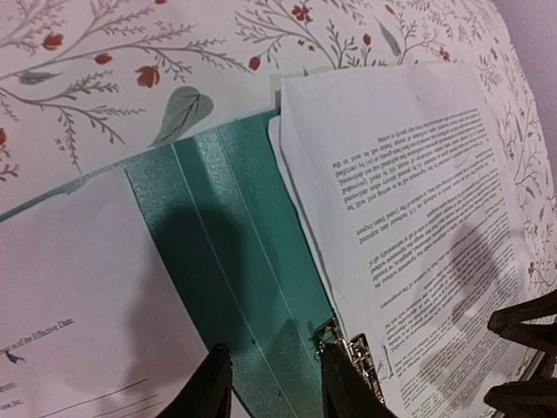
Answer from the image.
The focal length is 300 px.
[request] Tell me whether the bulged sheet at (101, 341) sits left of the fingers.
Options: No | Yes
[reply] Yes
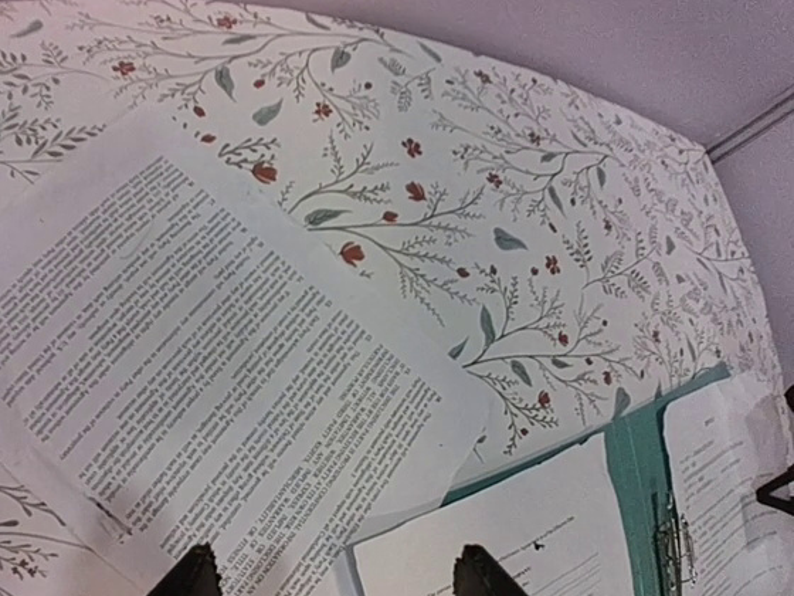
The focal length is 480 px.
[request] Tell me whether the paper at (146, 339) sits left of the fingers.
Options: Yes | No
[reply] Yes
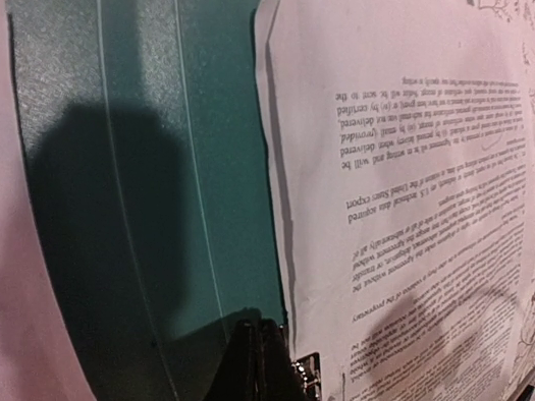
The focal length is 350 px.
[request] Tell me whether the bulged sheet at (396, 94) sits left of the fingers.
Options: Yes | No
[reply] No
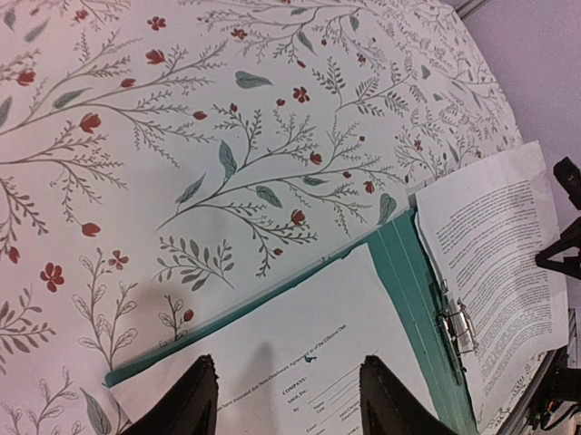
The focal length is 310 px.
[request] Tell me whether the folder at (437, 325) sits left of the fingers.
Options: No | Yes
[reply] No
